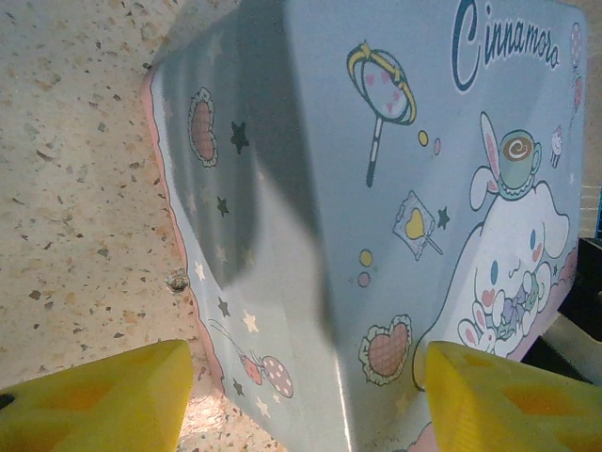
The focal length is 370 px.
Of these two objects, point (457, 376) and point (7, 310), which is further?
point (7, 310)

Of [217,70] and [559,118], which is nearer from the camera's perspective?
[217,70]

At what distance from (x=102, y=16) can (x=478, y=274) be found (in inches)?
5.15

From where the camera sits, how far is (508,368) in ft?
0.240

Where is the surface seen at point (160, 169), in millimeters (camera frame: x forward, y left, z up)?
(115, 44, 17)

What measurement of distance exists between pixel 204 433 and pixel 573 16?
206 millimetres

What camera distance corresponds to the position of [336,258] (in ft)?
0.219

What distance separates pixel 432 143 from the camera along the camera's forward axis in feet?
0.271

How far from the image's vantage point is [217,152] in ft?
0.269

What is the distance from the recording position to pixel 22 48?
0.303 ft

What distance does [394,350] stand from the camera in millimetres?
81

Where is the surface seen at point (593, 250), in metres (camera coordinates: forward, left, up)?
(0.179, -0.145, -0.012)

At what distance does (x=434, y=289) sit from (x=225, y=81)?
0.067m

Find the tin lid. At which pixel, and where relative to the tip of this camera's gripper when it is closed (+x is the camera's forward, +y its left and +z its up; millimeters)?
[395,188], offset (-17, -18, 42)

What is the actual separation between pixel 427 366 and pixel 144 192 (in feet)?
0.314

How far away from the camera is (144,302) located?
0.118 m

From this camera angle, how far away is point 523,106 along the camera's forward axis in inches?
4.47

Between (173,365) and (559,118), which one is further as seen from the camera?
(559,118)
